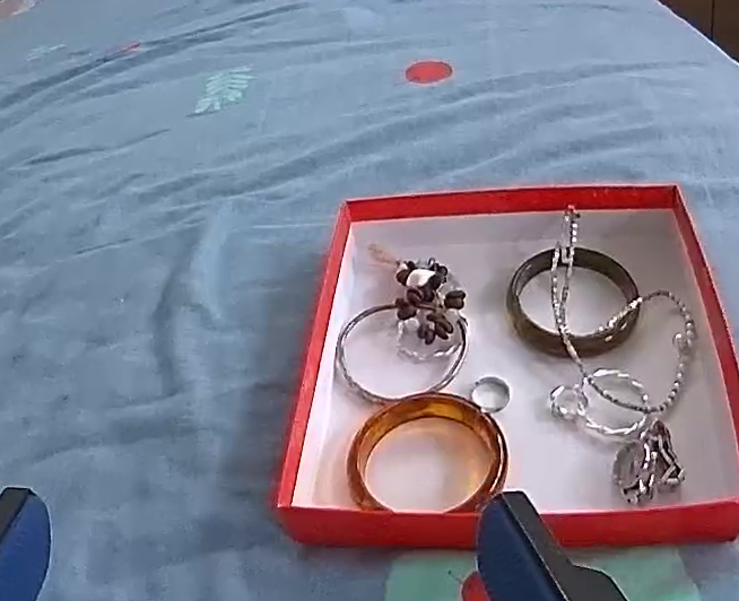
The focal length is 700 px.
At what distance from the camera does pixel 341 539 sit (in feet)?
0.931

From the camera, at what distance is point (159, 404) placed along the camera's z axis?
1.162 ft

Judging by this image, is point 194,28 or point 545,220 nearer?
point 545,220

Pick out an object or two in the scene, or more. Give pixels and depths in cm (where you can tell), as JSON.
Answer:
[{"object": "amber bangle", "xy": [426, 452]}, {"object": "red-rimmed box", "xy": [553, 470], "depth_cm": 30.4}, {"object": "dark bangle", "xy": [573, 299]}, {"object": "small ring", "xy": [488, 390]}]

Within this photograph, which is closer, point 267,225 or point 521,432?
point 521,432

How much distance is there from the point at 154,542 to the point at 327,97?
431mm

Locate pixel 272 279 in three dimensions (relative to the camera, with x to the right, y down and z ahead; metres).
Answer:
(-0.058, -0.013, 0.419)

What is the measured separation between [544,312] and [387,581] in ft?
0.556

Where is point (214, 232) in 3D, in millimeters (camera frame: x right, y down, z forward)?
(-103, -46, 456)

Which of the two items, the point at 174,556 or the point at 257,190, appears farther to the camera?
the point at 257,190

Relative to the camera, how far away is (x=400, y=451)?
325 millimetres

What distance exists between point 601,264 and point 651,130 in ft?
0.556

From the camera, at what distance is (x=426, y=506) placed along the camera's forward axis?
30.2cm

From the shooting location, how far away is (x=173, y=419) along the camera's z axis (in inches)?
13.59

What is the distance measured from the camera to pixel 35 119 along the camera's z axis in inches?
26.71

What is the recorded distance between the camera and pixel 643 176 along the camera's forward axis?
0.441 meters

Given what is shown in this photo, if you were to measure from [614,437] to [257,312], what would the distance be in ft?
0.687

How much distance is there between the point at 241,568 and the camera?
0.286m
